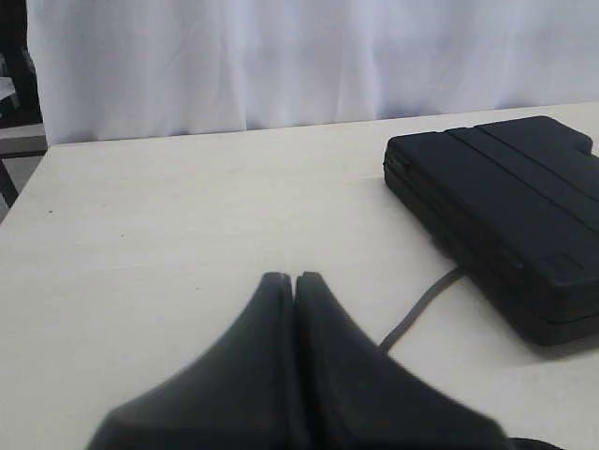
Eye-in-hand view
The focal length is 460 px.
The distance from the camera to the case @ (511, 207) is 36 centimeters.
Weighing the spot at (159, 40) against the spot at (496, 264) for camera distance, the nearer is the spot at (496, 264).
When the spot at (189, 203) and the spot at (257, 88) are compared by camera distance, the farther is the spot at (257, 88).
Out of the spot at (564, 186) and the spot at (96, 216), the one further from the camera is the spot at (96, 216).
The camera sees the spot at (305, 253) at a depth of 42 centimeters.
